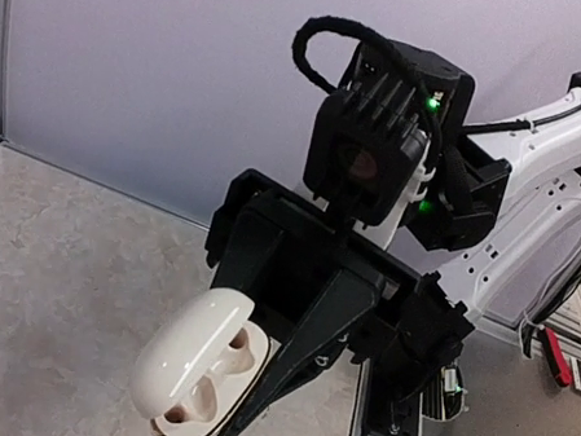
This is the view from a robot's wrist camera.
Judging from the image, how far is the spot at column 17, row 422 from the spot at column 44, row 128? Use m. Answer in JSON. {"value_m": 0.552}
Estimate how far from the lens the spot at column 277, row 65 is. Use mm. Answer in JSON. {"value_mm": 600}
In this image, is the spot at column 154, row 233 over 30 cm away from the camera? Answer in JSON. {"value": true}
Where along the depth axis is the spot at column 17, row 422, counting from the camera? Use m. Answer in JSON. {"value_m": 0.342}
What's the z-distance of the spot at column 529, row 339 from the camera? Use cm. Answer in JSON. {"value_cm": 68.9}
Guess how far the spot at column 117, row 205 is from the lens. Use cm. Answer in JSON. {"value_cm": 64.3}
